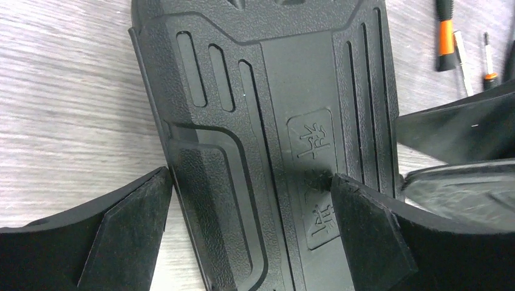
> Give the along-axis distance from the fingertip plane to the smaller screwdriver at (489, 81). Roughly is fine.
Roughly 172 mm
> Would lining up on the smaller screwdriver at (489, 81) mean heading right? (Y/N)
Y
